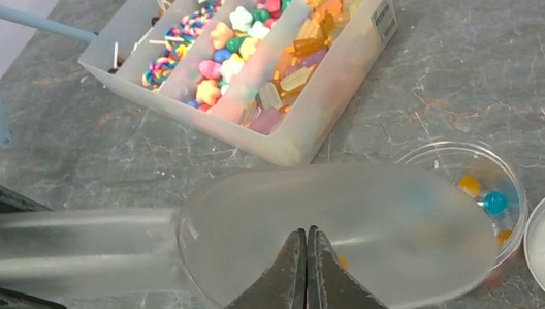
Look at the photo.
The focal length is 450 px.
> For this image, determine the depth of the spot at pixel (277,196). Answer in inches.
6.5 in
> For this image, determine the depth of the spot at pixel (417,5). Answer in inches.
15.9 in
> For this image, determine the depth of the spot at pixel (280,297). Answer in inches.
3.4 in
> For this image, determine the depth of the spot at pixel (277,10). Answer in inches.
17.1 in
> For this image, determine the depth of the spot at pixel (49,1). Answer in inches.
31.3 in
